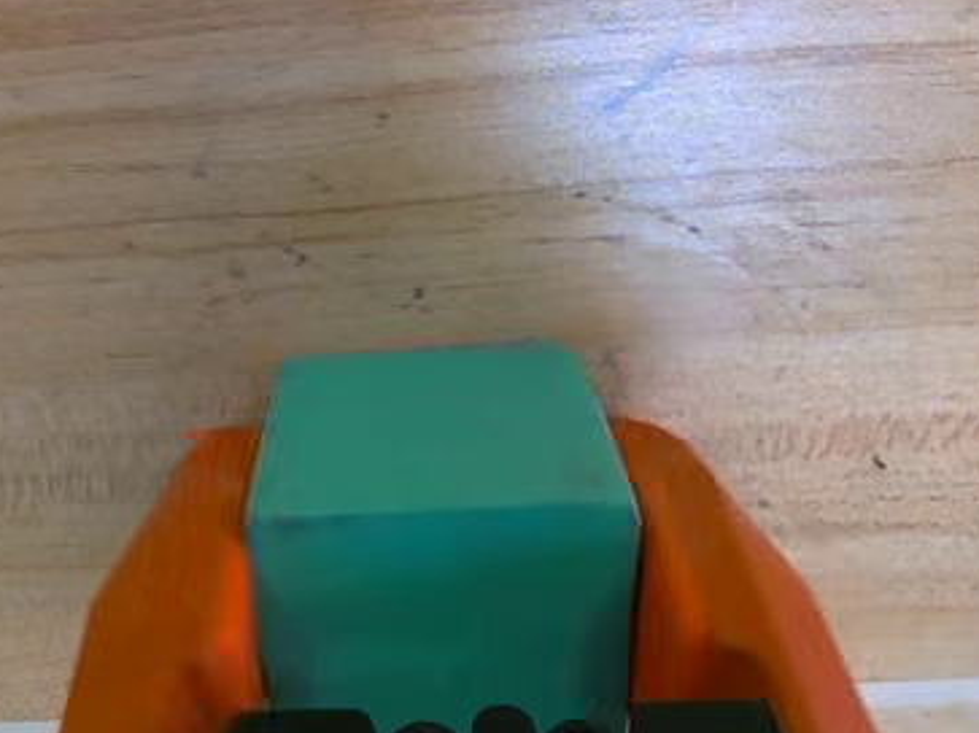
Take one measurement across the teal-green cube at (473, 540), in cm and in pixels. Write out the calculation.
True span ≈ 3.9 cm
Edge pixels: (252, 549), (637, 535)
Span in pixels = √((637 − 252)² + (549 − 535)²) = 385 px
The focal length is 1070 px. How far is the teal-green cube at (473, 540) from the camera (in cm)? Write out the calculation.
Depth = focal length × true span / span in pixels = 1070 × 3.9 / 385 = 10.8 cm
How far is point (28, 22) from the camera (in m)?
0.13
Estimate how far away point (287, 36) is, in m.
0.13
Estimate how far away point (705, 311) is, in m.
0.14
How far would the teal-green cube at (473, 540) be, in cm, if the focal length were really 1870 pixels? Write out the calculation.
Depth = focal length × true span / span in pixels = 1870 × 3.9 / 385 = 18.9 cm
